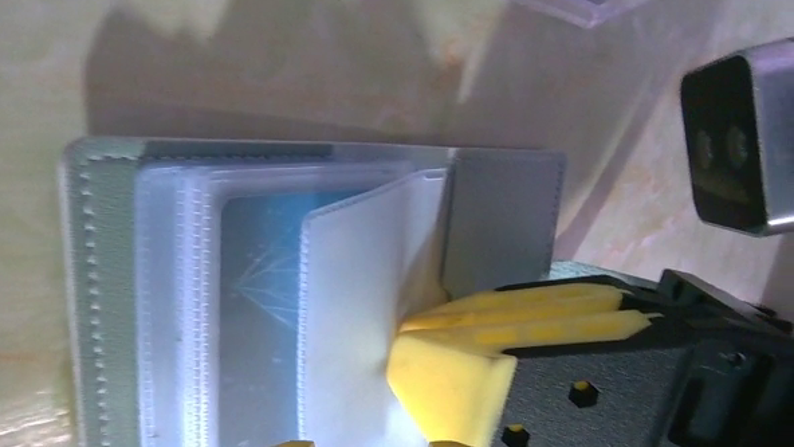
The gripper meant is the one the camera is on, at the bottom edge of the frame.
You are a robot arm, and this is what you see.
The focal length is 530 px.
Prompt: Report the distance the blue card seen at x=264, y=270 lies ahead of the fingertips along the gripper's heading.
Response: 2.7 cm.

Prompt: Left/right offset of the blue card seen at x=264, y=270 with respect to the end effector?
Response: Left by 2.2 cm.

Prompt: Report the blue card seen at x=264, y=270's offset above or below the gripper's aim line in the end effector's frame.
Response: Up by 1.9 cm.

